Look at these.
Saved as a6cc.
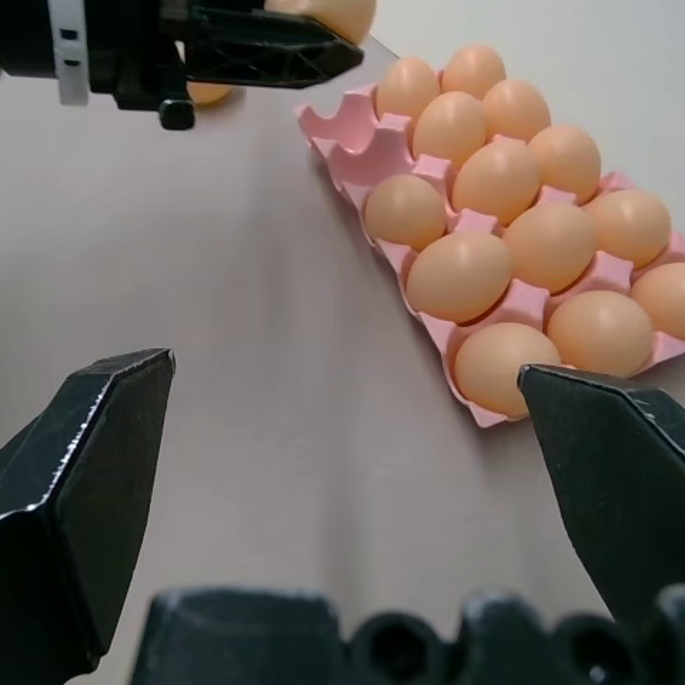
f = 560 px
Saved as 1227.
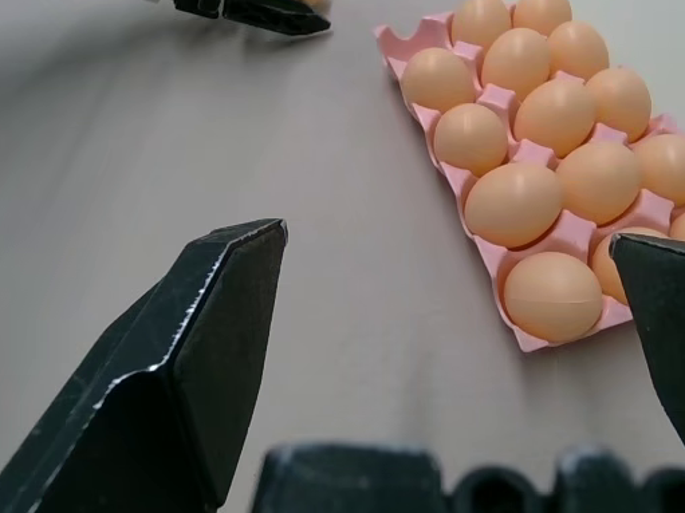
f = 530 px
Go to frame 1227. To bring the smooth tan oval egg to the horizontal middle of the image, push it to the left.
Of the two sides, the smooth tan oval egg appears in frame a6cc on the right.
